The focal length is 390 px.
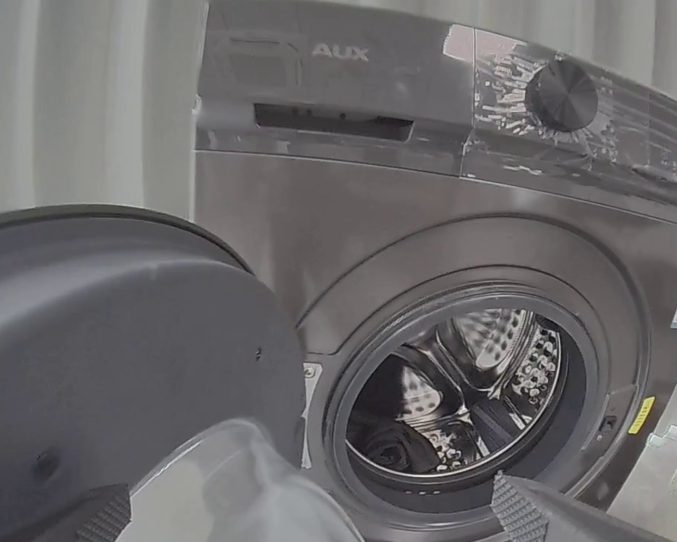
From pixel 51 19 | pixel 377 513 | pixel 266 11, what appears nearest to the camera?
pixel 266 11

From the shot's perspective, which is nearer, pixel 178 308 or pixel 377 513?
pixel 178 308

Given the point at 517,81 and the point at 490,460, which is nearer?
the point at 517,81

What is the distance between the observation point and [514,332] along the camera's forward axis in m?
0.722

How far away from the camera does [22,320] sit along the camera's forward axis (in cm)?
7.2

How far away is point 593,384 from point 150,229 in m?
0.462

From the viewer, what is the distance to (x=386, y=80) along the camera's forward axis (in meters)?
0.274

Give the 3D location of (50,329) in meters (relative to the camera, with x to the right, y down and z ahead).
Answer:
(-0.071, 0.014, 0.080)

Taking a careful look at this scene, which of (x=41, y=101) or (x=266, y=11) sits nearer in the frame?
(x=266, y=11)

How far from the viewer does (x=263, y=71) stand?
0.868ft

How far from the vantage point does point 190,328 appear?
0.138 metres

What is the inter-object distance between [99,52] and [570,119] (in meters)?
0.708

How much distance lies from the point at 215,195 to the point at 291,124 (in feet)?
0.266

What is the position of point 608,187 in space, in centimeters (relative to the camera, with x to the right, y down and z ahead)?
(24.6, -7.8, 31.3)

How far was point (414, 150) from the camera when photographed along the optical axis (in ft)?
0.968

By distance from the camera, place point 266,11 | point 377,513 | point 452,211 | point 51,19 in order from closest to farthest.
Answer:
point 266,11 → point 452,211 → point 377,513 → point 51,19

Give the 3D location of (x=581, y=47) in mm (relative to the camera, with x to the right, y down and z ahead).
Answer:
(504, -460, 670)

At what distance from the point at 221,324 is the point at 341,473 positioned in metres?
0.314

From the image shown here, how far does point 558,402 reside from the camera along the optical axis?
17.98 inches

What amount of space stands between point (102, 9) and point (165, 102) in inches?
8.48

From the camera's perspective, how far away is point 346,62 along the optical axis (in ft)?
0.885

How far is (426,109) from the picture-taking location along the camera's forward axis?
0.280 meters

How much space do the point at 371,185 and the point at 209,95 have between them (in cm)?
14.0
